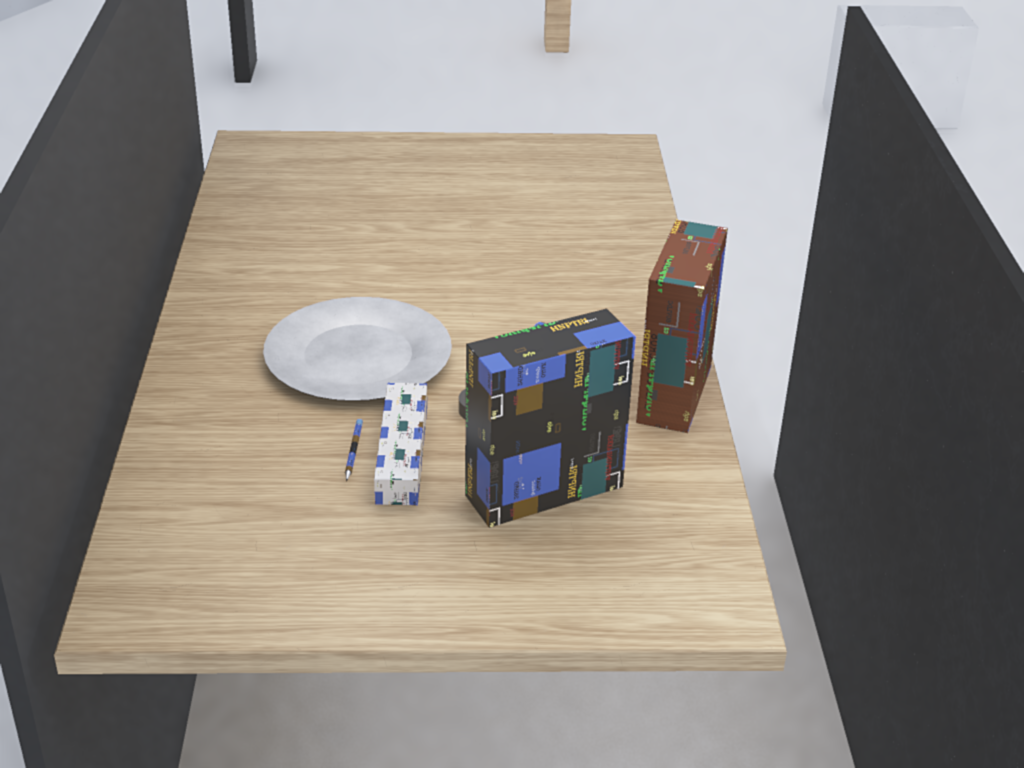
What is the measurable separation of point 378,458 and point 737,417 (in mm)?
1487

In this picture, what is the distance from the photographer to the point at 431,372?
1.80 meters

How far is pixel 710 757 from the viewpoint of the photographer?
225.6 centimetres

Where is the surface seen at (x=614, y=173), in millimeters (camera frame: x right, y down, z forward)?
(158, -325, 2283)

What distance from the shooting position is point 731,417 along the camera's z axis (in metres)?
2.98

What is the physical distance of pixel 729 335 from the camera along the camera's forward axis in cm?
323.3

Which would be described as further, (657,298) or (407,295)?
(407,295)

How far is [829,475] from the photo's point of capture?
2.40 metres

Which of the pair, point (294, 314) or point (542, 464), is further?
point (294, 314)

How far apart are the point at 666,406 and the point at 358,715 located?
87.2 centimetres

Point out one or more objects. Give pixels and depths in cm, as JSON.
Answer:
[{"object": "pen", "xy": [353, 448], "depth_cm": 168.3}]

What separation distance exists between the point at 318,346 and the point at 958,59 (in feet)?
8.95

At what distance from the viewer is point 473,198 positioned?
2204 mm

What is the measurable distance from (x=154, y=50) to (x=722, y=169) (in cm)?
214.4

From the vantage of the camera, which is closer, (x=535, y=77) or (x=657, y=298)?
(x=657, y=298)

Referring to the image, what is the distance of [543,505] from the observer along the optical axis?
1606 millimetres

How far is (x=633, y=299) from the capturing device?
197.9 cm

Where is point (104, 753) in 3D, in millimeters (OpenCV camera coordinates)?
(-481, 437, 1749)
